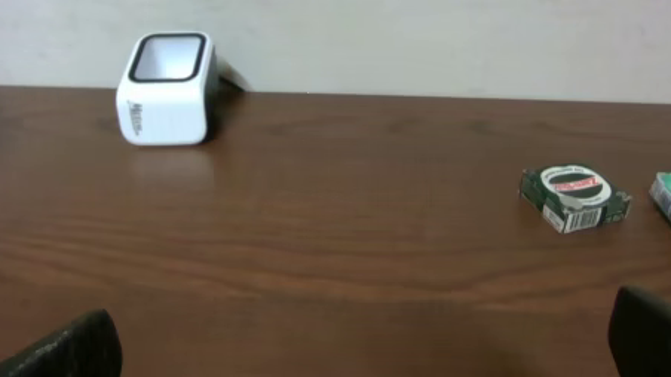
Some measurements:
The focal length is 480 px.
Of the small green box at (575, 196) and the point at (67, 309), is the latter farther from the camera? Write 1 for yes and 0 for no.
0
what depth is the point at (591, 373) at
Report lengths in m. Round it. Number only.
0.27
Tell me the distance between the small green box at (575, 196) and the point at (189, 174). Report lengths in m. Round it. Number only.
0.34
I'd like the distance from the camera to the point at (435, 70). Report lengths in m. Round it. Number only.
0.57
Judging from the image, how far is the point at (67, 309) from the point at (591, 373)? Report lengths in m. Round it. Number only.
0.33
Check: the point at (55, 281) nearer than 0.2 metres to camera? Write 1 for yes and 0 for no.
0
Tell me the distance between the point at (135, 287) and the point at (435, 70). Report lengths in m. Round it. Number only.
0.41
